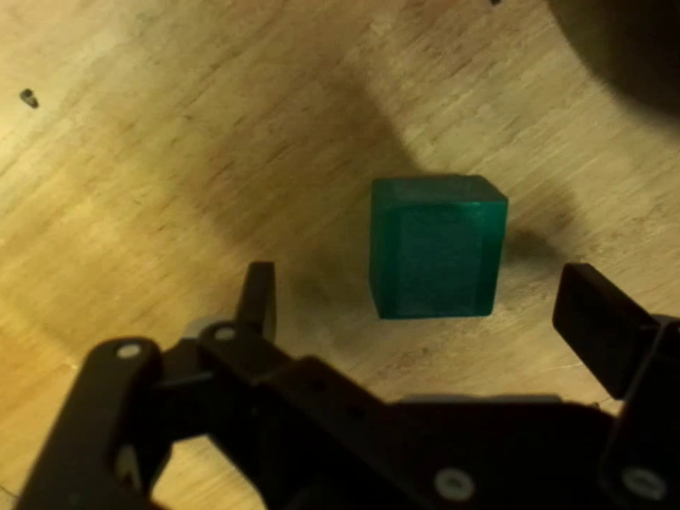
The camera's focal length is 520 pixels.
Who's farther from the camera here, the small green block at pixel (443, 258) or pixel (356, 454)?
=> The small green block at pixel (443, 258)
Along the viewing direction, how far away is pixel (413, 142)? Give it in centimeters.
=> Around 17.6 centimeters
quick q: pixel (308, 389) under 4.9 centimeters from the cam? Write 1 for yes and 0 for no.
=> 0
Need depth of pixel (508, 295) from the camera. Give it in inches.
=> Around 7.7 inches
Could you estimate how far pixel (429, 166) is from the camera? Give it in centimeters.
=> Around 17.9 centimeters
